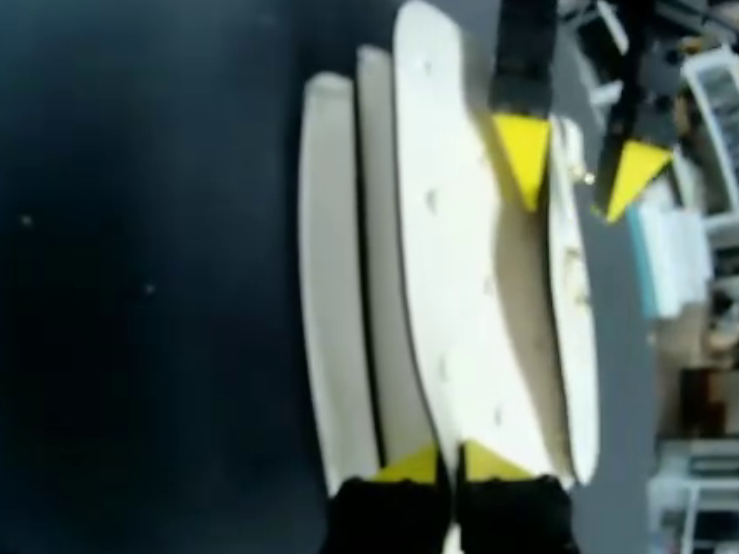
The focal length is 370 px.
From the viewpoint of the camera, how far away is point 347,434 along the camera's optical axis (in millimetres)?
130

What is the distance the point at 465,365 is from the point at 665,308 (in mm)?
1715

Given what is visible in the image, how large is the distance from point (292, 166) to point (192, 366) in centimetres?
8.5

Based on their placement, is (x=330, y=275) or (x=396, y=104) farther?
(x=330, y=275)

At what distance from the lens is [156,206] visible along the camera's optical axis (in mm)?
112

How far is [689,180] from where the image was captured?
6.011 feet

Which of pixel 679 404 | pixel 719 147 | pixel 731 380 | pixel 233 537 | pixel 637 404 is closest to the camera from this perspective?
pixel 233 537

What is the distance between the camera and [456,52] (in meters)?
0.129

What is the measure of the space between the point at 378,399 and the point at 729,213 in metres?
2.900

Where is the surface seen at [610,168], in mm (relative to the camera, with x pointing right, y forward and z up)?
(95, 123, 47)

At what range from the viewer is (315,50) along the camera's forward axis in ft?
0.524

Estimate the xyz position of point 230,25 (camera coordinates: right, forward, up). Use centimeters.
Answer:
(-7.2, 13.4, 11.6)

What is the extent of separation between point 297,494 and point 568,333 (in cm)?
12.5

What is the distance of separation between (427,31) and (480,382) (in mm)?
130

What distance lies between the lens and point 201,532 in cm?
9.5

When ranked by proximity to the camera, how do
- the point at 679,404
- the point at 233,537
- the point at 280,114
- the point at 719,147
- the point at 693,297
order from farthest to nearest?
the point at 679,404 > the point at 719,147 > the point at 693,297 > the point at 280,114 > the point at 233,537

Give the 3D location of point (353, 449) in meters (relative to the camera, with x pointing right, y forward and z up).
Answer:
(-0.008, 0.129, -0.065)

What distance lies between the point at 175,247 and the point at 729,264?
118.03 inches

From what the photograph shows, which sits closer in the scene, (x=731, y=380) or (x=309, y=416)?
(x=309, y=416)

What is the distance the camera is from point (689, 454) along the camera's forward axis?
78.52 inches

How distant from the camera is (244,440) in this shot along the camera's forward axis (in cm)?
11.4

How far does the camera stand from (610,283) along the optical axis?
12.71 inches

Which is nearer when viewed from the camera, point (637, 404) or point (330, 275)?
point (330, 275)
